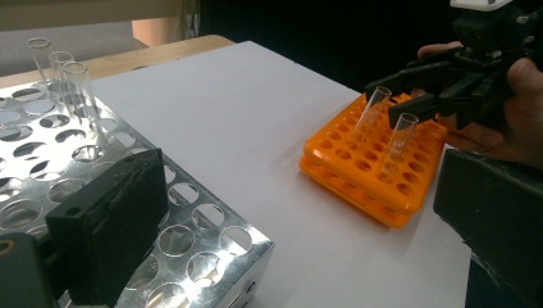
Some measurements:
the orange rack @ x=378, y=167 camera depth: 28 cm
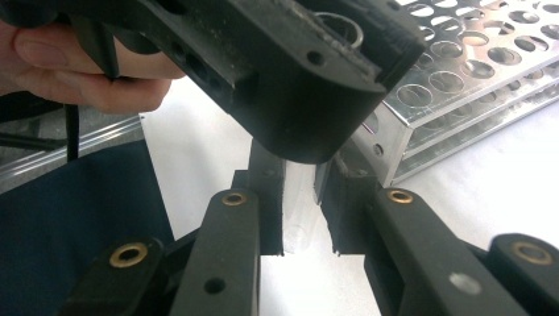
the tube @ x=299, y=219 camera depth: 10 cm
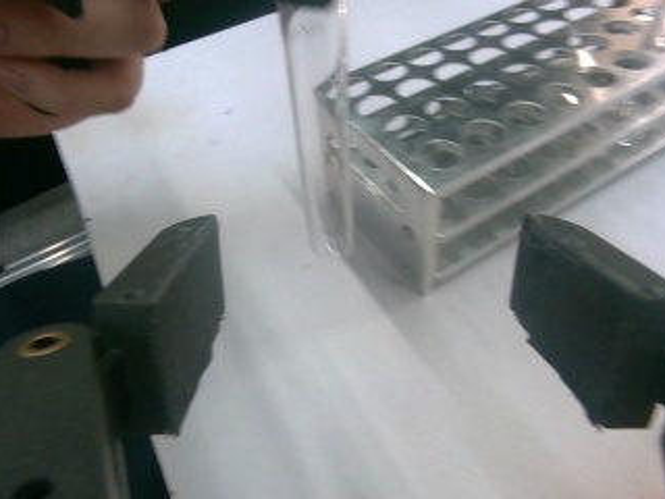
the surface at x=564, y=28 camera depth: 24 cm
